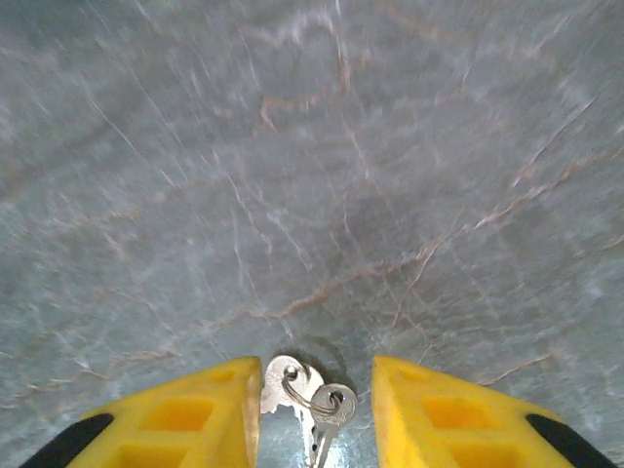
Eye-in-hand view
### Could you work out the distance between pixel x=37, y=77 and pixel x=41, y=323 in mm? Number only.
98

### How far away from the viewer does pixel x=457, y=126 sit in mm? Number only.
126

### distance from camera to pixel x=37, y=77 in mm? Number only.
150

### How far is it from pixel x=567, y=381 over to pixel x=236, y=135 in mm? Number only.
139

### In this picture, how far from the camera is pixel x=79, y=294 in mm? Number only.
147

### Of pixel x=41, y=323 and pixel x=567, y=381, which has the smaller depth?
pixel x=567, y=381

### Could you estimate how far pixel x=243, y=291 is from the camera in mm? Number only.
137

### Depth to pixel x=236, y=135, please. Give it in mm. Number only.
138

